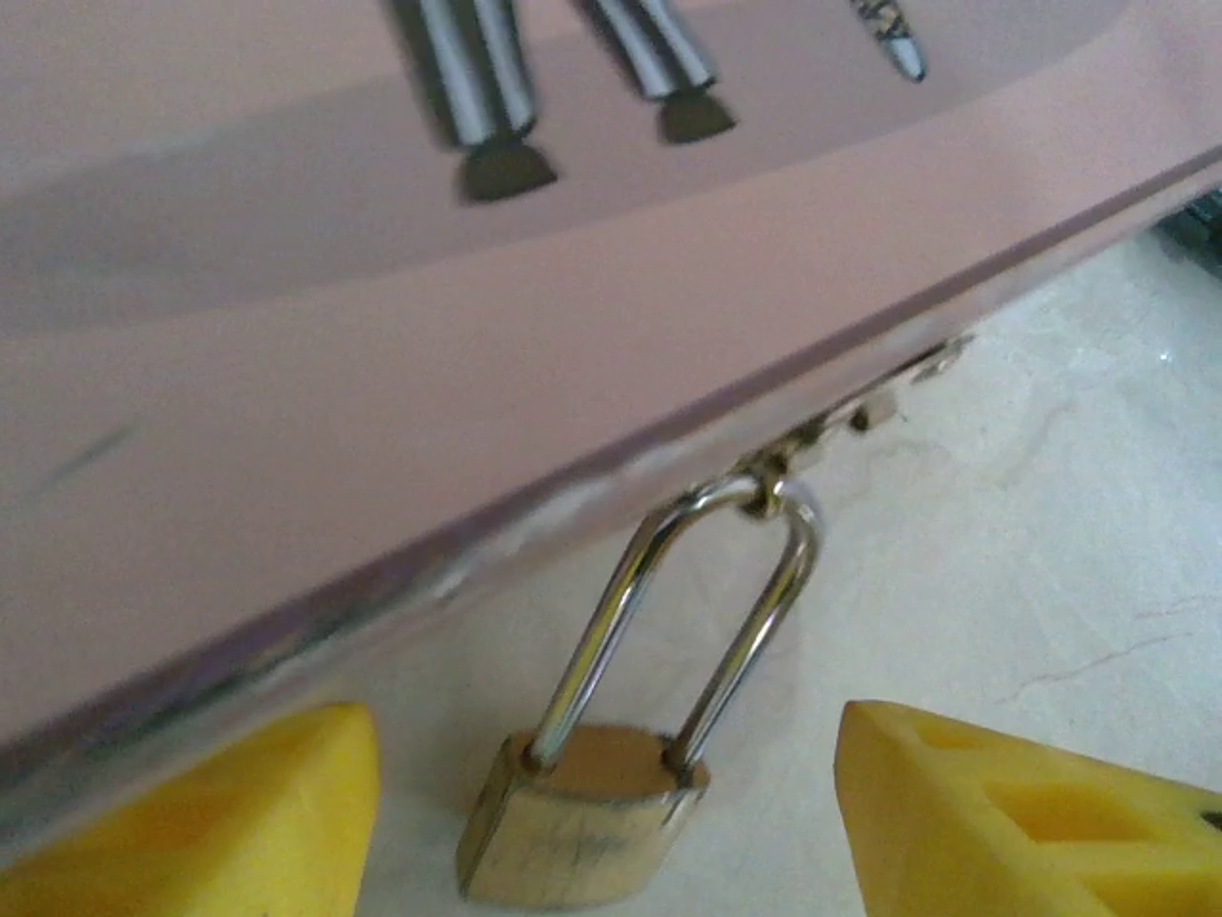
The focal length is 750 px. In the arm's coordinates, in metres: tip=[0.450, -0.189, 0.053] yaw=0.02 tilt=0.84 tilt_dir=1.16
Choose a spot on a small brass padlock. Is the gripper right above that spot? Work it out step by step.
Small brass padlock: pixel (583, 807)
Going straight down, the gripper lands at: (580, 740)
Error right in the picture: about -0.001 m
Error up in the picture: about -0.008 m
Picture right, in the arm's axes = (cos(yaw), sin(yaw)) = (cos(0.02), sin(0.02)) = (1.000, 0.020)
Picture up, in the arm's axes = (-sin(yaw), cos(yaw)) = (-0.020, 1.000)
Move = error right * picture right + error up * picture up = -0.001 * (1.000, 0.020) + (-0.008) * (-0.020, 1.000) = (-0.001, -0.008) m
Goal = tip + move = (0.450, -0.189) + (-0.001, -0.008) = (0.449, -0.197) m
Distance to move = sqrt((-0.001)^2 + (-0.008)^2) = 0.008 m
Lined up (within 0.02 m)? 0.008 < 0.02, so yes
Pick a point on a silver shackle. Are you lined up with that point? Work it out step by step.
Silver shackle: pixel (766, 495)
Going straight down, the gripper lands at: (580, 740)
Error right in the picture: about 0.008 m
Error up in the picture: about 0.027 m
Picture right, in the arm's axes = (cos(yaw), sin(yaw)) = (cos(0.02), sin(0.02)) = (1.000, 0.020)
Picture up, in the arm's axes = (-sin(yaw), cos(yaw)) = (-0.020, 1.000)
Move = error right * picture right + error up * picture up = 0.008 * (1.000, 0.020) + 0.027 * (-0.020, 1.000) = (0.007, 0.027) m
Goal = tip + move = (0.450, -0.189) + (0.007, 0.027) = (0.457, -0.162) m
Distance to move = sqrt(0.007^2 + 0.027^2) = 0.028 m
Lined up (within 0.02 m)? 0.028 >= 0.02, so no
